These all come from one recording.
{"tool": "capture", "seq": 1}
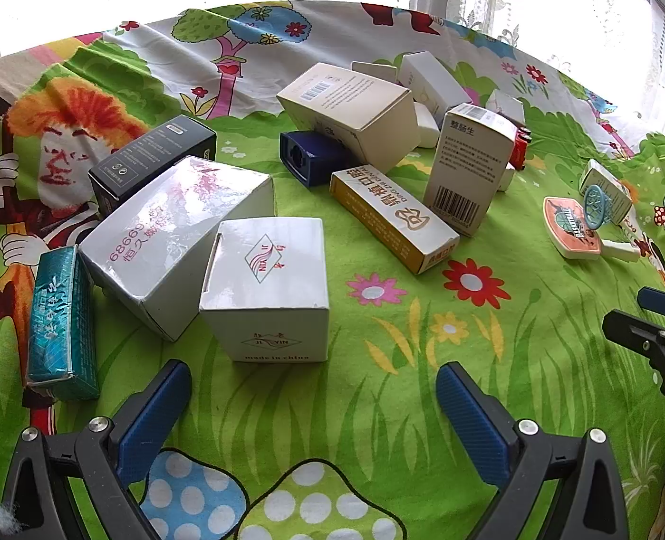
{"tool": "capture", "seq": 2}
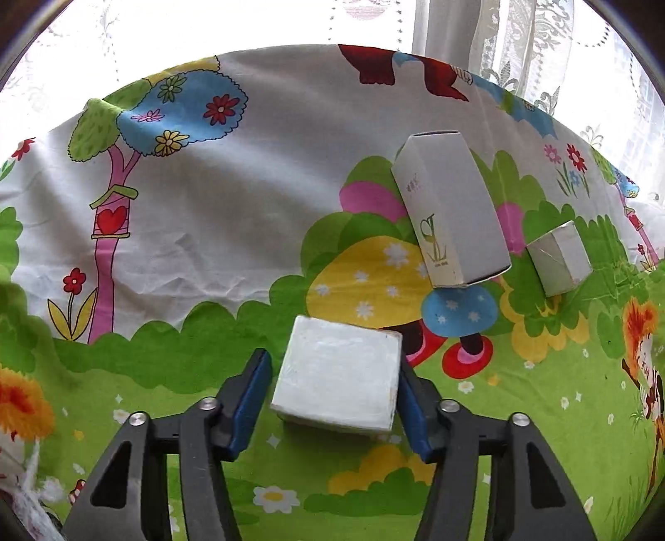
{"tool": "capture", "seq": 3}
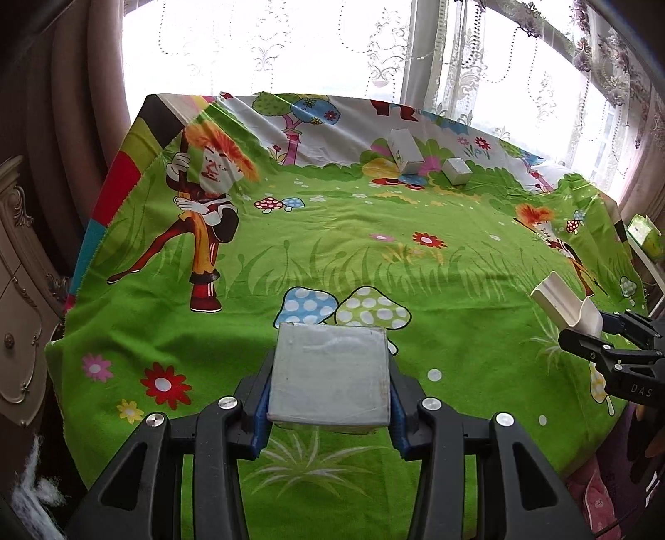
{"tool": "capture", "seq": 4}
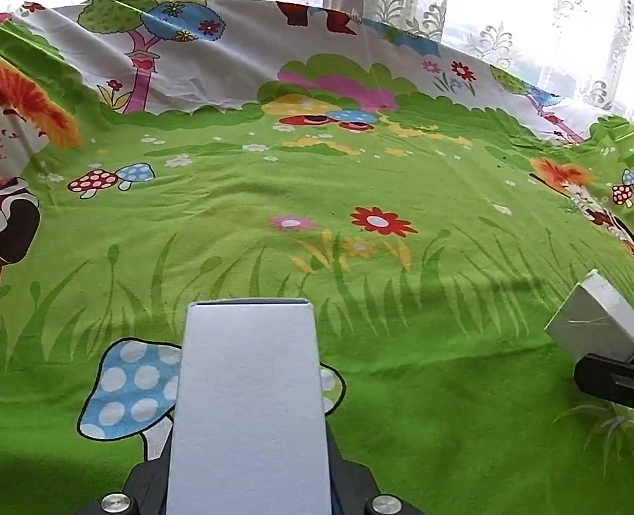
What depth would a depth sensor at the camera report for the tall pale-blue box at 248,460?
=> 7.5 cm from the camera.
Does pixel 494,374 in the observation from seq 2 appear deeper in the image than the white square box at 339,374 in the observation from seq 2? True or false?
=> True.
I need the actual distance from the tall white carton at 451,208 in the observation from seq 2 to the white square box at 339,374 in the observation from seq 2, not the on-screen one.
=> My estimate is 9.3 cm.
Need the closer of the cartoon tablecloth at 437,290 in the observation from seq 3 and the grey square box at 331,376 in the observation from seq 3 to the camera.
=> Looks like the grey square box.
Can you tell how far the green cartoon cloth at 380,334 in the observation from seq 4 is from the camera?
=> About 17.2 cm.
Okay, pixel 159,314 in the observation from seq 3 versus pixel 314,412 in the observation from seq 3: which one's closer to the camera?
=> Pixel 314,412 in the observation from seq 3, by the look of it.
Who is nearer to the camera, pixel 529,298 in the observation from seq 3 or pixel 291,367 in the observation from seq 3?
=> The closer one is pixel 291,367 in the observation from seq 3.
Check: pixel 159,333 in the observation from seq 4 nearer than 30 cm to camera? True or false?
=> True.
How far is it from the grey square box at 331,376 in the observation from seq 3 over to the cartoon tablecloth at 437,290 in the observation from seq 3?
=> 16.8 cm
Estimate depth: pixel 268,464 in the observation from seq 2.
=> Around 9.3 cm.
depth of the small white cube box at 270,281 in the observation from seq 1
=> That's 8.8 cm.
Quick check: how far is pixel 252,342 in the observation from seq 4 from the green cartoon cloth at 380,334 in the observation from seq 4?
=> About 9.0 cm apart.
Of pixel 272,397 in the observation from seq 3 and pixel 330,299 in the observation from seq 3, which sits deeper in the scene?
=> Pixel 330,299 in the observation from seq 3 sits farther back.
